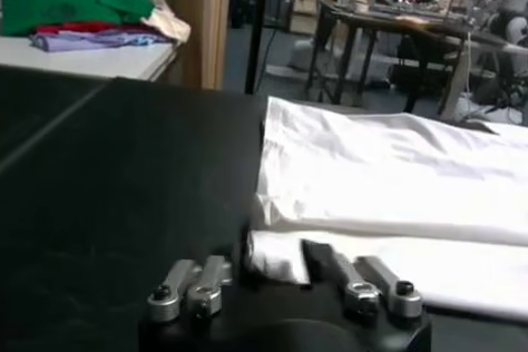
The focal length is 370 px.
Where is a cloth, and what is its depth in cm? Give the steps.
Position in the image: (42, 2)
Endpoints: (2, 8), (152, 6)
Size in pixels = sqrt((152 - 2)^2 + (8 - 6)^2) = 150 px
Real size ≈ 28.6 cm
Depth = focal length * real size / size in pixels = 370 * 28.6 / 150 = 70.5 cm
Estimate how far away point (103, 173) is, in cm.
32.7
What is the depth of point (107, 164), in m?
0.341
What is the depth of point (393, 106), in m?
3.234
